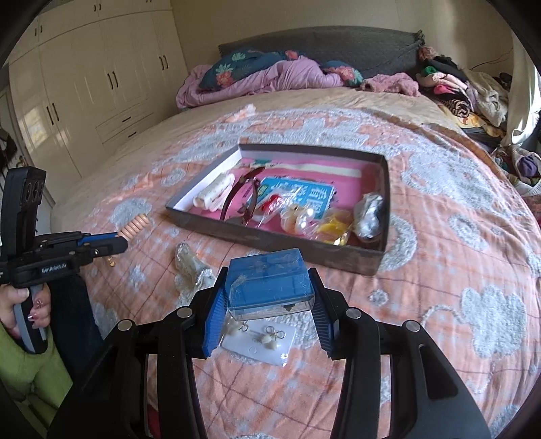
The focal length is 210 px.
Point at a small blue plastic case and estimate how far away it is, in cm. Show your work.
Pixel: (271, 284)
Edges: (225, 292), (309, 278)
Size in pixels = sqrt((309 - 225)**2 + (292 - 278)**2) = 85 px
True size ~ 4.3 cm
Distance = focal length * true size / size in pixels = 210 * 4.3 / 85 = 10.6 cm
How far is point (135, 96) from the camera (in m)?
1.71
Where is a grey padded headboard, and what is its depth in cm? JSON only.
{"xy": [372, 58], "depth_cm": 124.0}
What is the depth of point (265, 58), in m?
1.24
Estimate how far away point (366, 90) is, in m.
1.04
